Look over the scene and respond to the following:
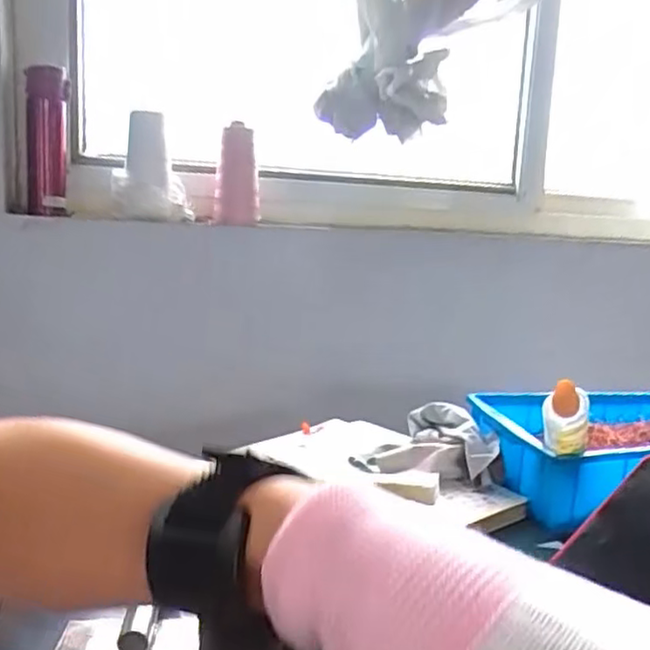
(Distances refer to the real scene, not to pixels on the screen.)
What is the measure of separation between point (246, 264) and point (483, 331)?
1.833ft

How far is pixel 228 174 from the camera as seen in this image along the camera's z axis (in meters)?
1.081

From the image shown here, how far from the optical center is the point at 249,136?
105.1 centimetres

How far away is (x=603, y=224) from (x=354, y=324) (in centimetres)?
56.2

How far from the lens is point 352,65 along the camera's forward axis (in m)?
1.035

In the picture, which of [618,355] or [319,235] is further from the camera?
[618,355]

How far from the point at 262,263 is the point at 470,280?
0.436 m

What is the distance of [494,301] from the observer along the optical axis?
137.2 cm

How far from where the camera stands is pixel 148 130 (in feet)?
3.115

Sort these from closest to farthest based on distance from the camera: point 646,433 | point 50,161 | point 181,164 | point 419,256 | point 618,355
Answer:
point 646,433, point 50,161, point 181,164, point 419,256, point 618,355

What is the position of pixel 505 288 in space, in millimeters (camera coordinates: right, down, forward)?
(374, -75, 1351)

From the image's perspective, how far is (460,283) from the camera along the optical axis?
1340mm

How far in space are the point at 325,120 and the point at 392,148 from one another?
5.20 inches

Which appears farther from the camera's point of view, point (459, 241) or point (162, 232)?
point (459, 241)

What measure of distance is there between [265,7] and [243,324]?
0.703 meters

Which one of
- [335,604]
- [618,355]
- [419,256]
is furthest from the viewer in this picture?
[618,355]

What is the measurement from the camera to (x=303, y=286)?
1.268 m

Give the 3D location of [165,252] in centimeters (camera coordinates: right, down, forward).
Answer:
(-27.2, -12.5, 111.5)

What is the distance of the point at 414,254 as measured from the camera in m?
1.273

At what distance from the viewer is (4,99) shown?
0.934 meters

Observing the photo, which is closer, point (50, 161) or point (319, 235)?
point (50, 161)

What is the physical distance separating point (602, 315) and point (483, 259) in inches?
12.26

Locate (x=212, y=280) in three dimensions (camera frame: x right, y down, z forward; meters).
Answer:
(-0.205, -0.080, 1.190)
